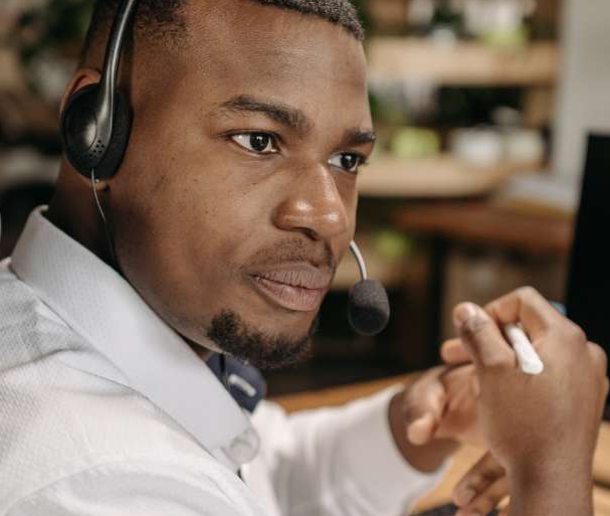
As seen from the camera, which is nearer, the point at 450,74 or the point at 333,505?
the point at 333,505

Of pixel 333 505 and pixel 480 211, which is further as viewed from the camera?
pixel 480 211

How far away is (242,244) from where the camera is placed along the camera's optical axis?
800 mm

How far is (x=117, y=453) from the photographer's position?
0.66m

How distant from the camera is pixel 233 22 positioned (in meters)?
0.80

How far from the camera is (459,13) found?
12.6ft

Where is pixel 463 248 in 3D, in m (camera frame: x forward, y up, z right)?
(3.55, 0.03, 0.57)

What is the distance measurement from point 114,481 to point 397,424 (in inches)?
22.9

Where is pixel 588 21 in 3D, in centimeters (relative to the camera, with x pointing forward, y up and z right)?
(386, 92, 111)

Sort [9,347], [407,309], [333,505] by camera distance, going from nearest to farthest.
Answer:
1. [9,347]
2. [333,505]
3. [407,309]

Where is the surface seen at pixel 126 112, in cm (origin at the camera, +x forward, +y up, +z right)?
(83, 12, -15)

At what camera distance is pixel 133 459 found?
0.66 meters

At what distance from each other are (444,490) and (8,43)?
320cm

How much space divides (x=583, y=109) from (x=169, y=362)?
3.39 meters

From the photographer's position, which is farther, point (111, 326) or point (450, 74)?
point (450, 74)

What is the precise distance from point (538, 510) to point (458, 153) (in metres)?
3.17

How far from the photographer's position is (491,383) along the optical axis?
2.94 feet

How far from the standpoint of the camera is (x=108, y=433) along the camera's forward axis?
67 centimetres

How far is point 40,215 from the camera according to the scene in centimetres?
89

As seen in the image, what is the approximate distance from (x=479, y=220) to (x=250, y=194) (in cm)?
253

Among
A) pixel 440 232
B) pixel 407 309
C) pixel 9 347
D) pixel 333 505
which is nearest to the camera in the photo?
pixel 9 347

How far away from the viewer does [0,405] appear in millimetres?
685

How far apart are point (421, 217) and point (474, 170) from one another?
52 centimetres
